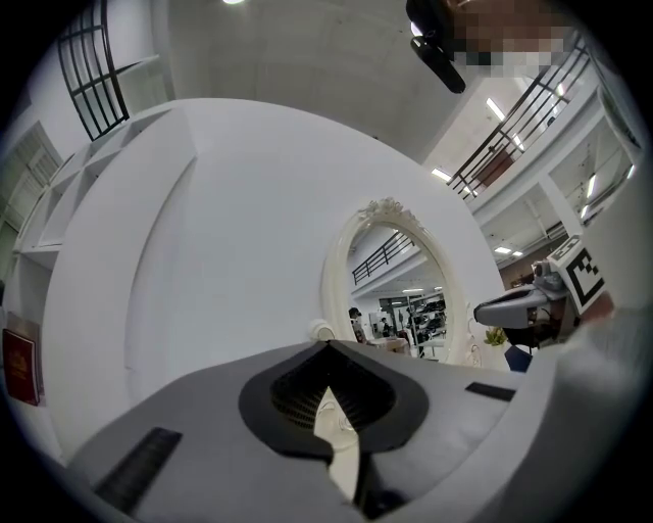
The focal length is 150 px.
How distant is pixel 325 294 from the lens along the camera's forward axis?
1.258ft

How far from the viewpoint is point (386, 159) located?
2.943 ft

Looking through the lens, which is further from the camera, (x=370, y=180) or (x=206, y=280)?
(x=370, y=180)

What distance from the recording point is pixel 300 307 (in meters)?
0.38

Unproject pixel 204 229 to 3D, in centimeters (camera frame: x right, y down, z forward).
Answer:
(-37.6, -10.0, 39.8)

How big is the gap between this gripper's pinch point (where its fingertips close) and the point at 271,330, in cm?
29.4

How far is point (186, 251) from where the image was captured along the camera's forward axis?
355 mm

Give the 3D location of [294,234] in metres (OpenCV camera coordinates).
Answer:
(-0.100, -0.085, 0.469)

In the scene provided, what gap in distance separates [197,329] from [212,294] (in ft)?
0.31

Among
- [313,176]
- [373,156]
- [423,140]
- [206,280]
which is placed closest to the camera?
[206,280]

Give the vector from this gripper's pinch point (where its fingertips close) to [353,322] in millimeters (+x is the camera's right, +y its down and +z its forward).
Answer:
(63, 107, 277)

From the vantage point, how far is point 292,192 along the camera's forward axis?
544 millimetres

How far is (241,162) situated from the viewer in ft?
1.82

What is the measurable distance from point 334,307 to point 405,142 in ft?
17.22

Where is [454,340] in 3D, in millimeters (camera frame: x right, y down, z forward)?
(463, 286, 426)

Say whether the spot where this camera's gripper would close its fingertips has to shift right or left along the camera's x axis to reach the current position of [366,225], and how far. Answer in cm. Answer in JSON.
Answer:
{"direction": "right", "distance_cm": 13.1}

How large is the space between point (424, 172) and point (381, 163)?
51.4 centimetres

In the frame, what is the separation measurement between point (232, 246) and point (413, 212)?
790 mm

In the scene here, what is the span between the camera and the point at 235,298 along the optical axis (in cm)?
34.9

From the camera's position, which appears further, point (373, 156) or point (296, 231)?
point (373, 156)

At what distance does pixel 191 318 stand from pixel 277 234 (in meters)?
0.33

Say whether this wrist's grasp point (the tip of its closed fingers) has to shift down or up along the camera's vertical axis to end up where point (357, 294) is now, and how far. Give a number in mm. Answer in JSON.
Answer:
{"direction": "down", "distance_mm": 42}

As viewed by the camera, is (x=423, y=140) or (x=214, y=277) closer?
(x=214, y=277)

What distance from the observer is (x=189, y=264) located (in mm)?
346

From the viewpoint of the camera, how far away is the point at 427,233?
562mm

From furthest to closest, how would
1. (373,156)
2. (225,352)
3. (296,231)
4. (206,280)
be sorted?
(373,156) → (296,231) → (206,280) → (225,352)

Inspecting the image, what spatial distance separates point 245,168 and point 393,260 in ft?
2.31
